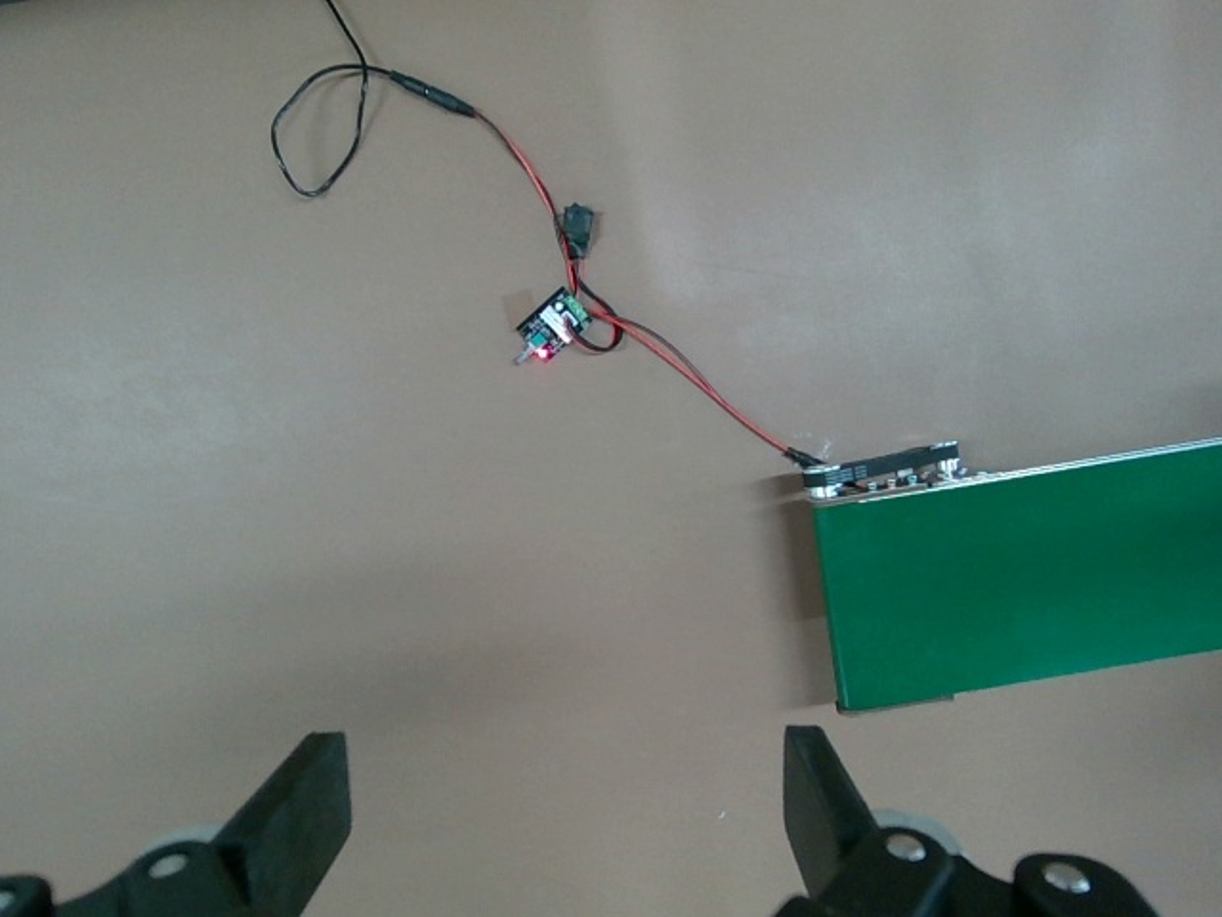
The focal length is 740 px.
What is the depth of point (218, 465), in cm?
57.8
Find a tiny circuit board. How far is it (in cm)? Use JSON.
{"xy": [548, 329], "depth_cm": 56.2}
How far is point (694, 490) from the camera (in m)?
0.58
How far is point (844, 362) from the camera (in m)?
0.57
